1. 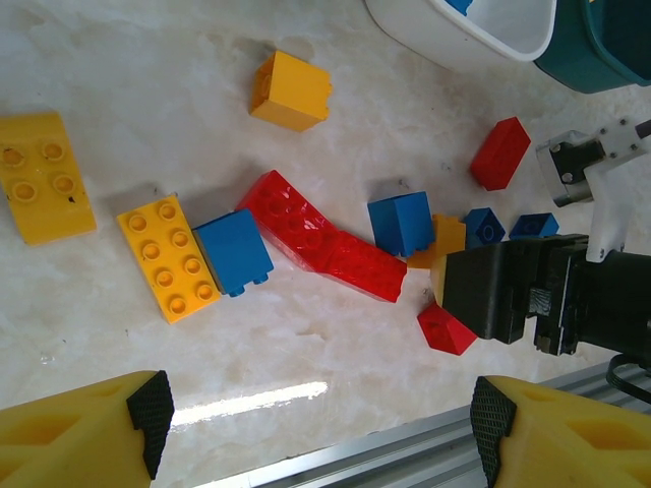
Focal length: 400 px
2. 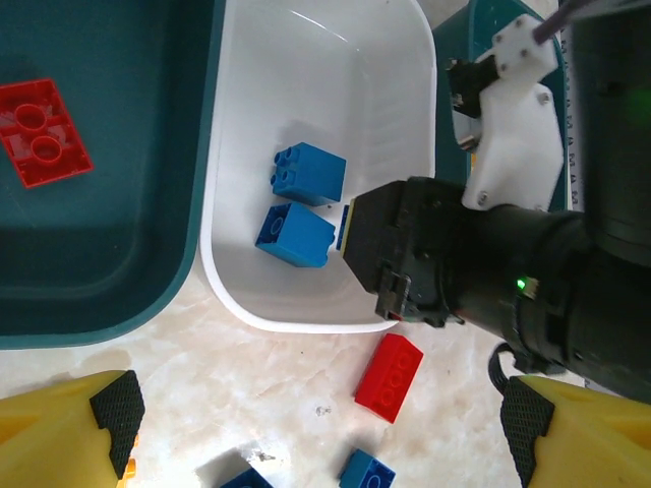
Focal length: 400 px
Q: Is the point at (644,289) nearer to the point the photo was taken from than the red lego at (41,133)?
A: Yes.
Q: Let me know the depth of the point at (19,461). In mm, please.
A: I'd say 58 mm.
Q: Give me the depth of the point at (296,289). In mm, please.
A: Looks like 297 mm.
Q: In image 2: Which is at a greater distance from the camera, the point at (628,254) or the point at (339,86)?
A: The point at (339,86) is the farther one.
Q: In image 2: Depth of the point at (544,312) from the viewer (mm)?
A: I'd say 135 mm.
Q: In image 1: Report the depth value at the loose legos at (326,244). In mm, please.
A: 262 mm from the camera.
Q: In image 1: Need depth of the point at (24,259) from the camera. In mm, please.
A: Roughly 198 mm from the viewpoint.
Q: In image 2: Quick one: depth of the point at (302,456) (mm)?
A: The camera is 298 mm from the point at (302,456).
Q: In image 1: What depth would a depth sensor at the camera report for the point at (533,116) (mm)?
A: Approximately 419 mm.
